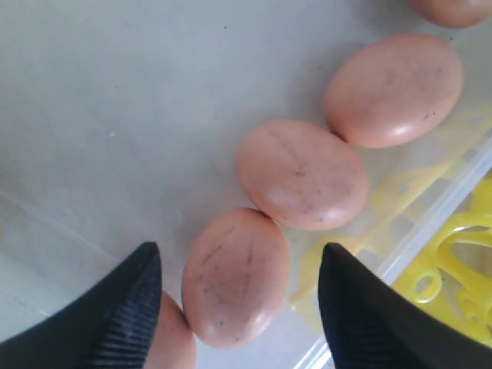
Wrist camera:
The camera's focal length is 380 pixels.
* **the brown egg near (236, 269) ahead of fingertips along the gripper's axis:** 1.7cm
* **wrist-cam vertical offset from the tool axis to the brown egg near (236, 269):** Down: 1.2cm
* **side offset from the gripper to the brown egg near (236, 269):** Left: 0.2cm
